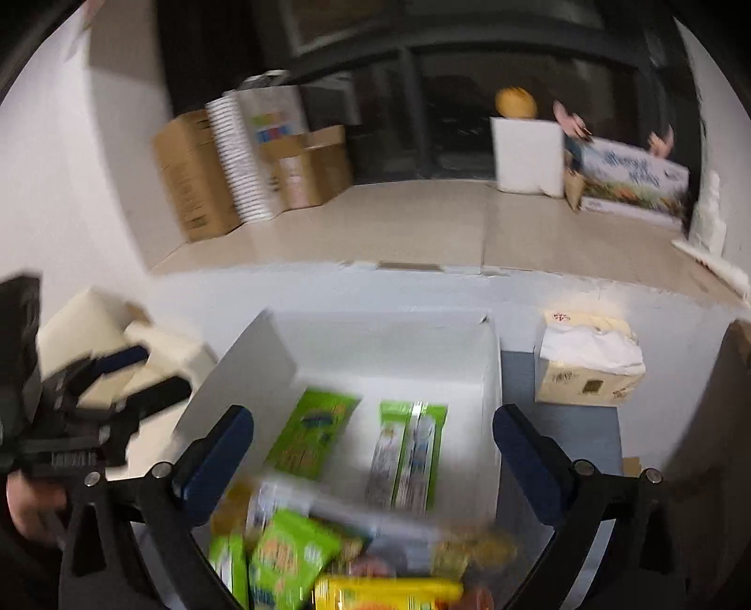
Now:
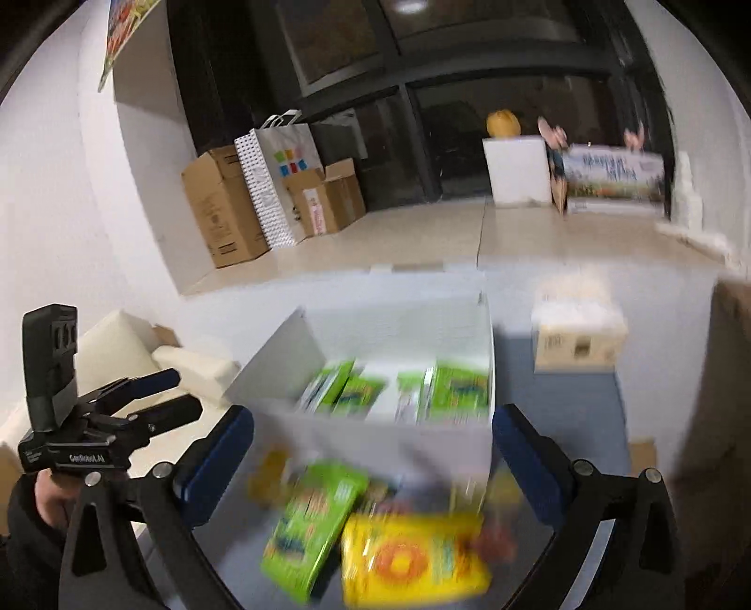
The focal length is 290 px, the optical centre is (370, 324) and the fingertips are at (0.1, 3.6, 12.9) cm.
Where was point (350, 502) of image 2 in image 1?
[320, 564]
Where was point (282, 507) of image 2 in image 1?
[249, 553]
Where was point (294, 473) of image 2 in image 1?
[259, 511]
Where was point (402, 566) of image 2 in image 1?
out of view
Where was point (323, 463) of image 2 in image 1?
[290, 511]
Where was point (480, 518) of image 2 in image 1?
[462, 584]
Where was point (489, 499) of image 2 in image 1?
[472, 561]
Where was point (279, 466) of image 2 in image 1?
[243, 503]
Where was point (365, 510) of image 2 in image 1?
[337, 570]
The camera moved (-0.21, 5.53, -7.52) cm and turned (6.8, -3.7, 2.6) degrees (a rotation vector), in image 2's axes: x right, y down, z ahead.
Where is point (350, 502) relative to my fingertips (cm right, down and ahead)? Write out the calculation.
Same point in image 1: (320, 564)
Lens distortion: too large to triangulate
Depth by eye ≈ 22.6 cm
Right of the camera ≈ -1.7 cm
Down from the camera ≈ 16.1 cm
From the fingertips = (right, down, depth) - fingertips = (-1.7, 16.1, 22.6) - (0.1, 3.6, 12.9) = (-1.8, 12.5, 9.7) cm
If I closed now, would that point be between the fingertips? no
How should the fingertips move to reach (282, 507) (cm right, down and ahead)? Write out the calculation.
Same point in image 1: (249, 553)
Lens distortion: too large to triangulate
Depth by eye ≈ 27.5 cm
Right of the camera ≈ -10.1 cm
Down from the camera ≈ 21.2 cm
From the fingertips = (right, down, depth) - fingertips = (-10.1, 21.2, 27.5) - (0.1, 3.6, 12.9) = (-10.2, 17.6, 14.6) cm
If I closed now, would that point be between the fingertips? no
